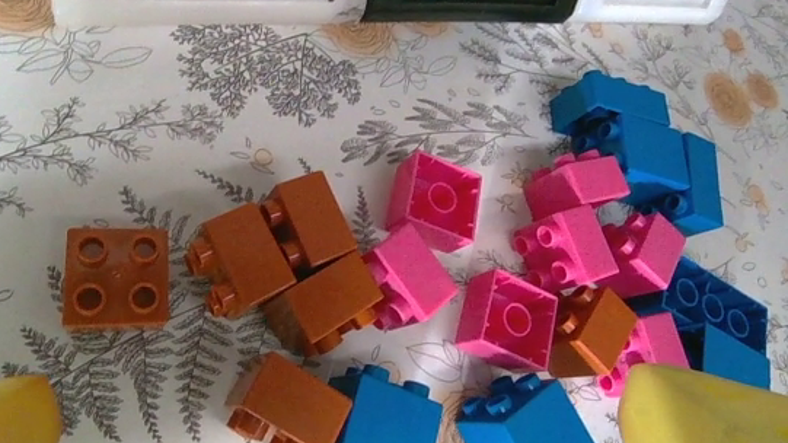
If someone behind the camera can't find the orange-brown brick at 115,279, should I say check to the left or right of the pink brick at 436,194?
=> left
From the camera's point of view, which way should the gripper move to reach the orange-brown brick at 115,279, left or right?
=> left
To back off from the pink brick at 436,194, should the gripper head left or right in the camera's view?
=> left
